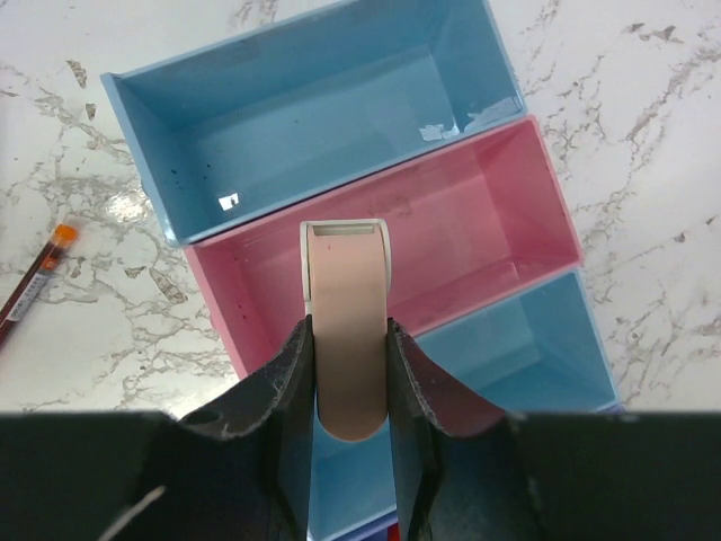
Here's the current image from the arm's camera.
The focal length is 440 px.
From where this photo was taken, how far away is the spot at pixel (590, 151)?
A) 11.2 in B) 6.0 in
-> A
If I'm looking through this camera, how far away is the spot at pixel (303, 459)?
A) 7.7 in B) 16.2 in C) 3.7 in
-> C
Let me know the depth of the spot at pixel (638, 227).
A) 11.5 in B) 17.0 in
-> A
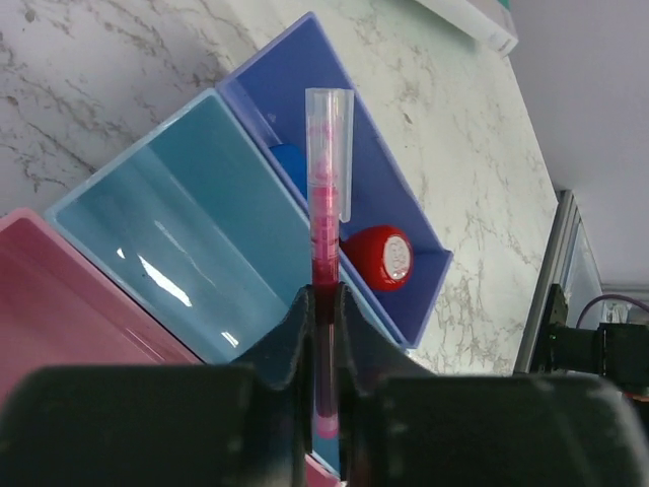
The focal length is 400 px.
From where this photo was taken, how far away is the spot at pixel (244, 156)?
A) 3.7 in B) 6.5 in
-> B
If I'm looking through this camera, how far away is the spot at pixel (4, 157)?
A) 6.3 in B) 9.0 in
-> A
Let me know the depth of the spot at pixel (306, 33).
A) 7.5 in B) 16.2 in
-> A
